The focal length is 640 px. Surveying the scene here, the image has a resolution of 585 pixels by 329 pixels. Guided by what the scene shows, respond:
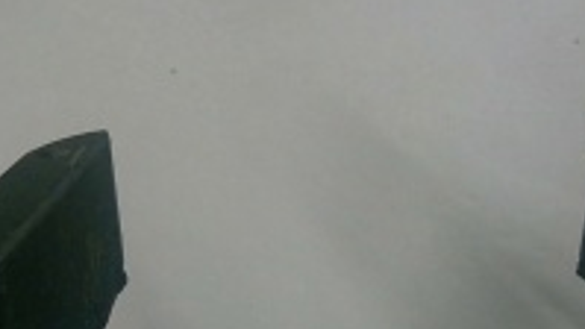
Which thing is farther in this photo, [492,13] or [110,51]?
[110,51]

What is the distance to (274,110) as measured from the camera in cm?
17.6

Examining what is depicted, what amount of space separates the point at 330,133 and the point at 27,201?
0.098m

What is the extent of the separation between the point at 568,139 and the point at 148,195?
10.9 cm

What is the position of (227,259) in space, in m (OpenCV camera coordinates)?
(-0.016, 0.024, 0.161)

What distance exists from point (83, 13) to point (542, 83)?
0.492ft

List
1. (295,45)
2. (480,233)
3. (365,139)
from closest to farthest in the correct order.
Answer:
1. (480,233)
2. (365,139)
3. (295,45)

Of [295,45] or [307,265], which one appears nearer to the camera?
[307,265]

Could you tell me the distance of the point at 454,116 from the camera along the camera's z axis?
0.520 feet

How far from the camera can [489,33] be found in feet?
0.544

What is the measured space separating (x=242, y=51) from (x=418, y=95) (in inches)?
2.20

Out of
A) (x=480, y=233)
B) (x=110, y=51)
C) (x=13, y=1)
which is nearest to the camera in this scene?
(x=480, y=233)

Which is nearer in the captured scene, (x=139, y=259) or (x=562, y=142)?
(x=562, y=142)

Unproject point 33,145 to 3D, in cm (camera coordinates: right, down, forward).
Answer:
(-8.0, -0.6, 20.0)

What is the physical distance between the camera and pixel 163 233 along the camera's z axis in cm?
17.0

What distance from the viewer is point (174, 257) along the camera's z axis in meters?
0.166

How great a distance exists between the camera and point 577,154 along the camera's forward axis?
0.474 feet

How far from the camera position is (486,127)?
155 mm

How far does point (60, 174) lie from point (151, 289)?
8.3cm

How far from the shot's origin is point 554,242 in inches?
5.40

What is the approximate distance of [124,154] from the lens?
0.187m

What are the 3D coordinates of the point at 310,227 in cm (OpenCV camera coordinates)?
(0.5, 1.6, 15.7)

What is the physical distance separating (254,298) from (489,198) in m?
0.060
